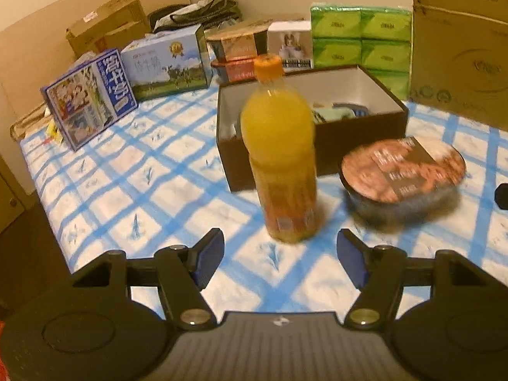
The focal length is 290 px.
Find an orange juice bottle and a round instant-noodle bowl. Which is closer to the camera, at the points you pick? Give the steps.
Orange juice bottle: at (276, 117), depth ≈ 31.2 cm
Round instant-noodle bowl: at (389, 178), depth ≈ 39.2 cm
Compare the depths: 31.2 < 39.2
Answer: orange juice bottle
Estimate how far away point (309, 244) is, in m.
0.427
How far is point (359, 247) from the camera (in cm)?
10.8
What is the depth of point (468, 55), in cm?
53.7
